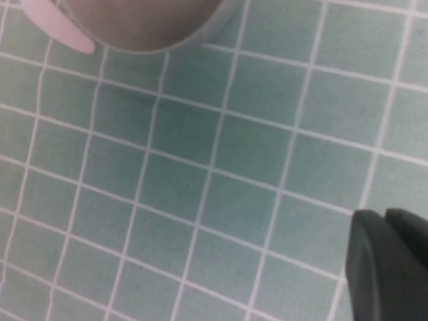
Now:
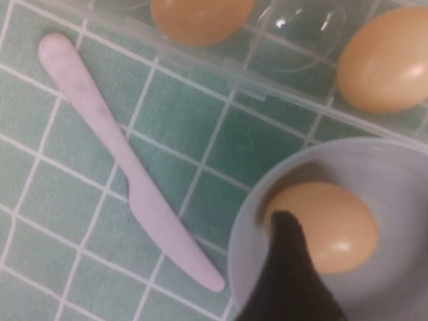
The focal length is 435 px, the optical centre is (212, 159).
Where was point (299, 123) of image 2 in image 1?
out of view
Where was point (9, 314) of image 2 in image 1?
out of view
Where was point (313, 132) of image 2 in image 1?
out of view
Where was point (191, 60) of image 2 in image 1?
out of view
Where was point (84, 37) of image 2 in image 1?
out of view
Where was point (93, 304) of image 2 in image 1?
[10, 98]
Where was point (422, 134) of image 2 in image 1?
out of view
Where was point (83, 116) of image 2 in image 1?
out of view
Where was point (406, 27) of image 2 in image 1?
out of view
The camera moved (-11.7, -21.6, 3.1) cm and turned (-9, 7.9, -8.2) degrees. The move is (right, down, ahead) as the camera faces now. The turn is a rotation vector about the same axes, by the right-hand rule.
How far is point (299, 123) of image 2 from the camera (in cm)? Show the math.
In image 1: out of view, so can't triangulate
Depth by eye ≈ 23.4 cm
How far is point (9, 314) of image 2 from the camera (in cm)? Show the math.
In image 1: out of view, so can't triangulate
Depth by eye ≈ 29.0 cm
